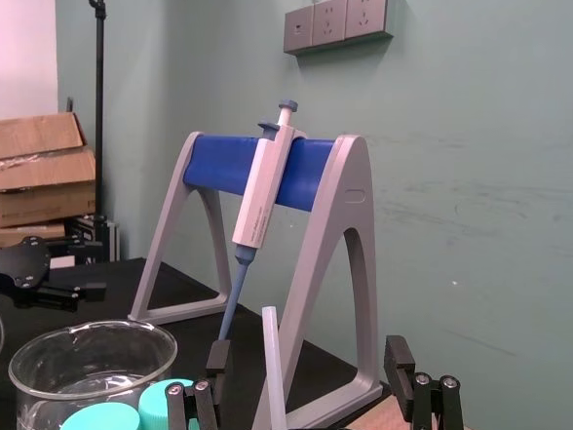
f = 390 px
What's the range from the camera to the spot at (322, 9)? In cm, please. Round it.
78 centimetres
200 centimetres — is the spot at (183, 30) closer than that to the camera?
Yes
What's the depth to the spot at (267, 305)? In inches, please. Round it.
39 inches
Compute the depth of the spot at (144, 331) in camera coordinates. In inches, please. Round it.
11 inches
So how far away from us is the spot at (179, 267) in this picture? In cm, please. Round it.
133 centimetres
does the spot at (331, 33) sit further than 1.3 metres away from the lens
No
